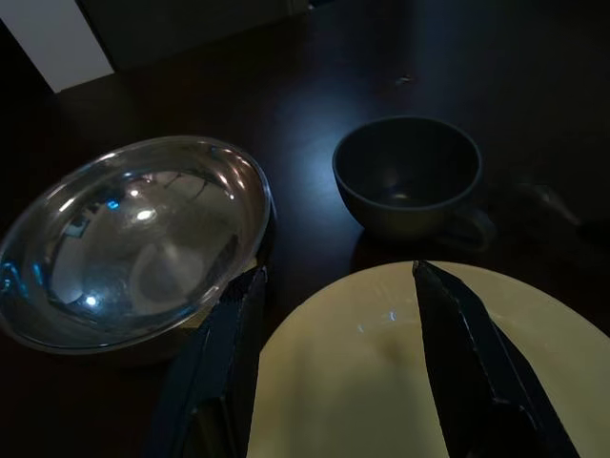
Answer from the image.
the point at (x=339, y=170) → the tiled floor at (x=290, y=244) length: not in view
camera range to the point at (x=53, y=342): 19.4 cm
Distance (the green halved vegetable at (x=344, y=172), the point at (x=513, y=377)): green halved vegetable not found
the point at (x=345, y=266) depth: 26.3 cm
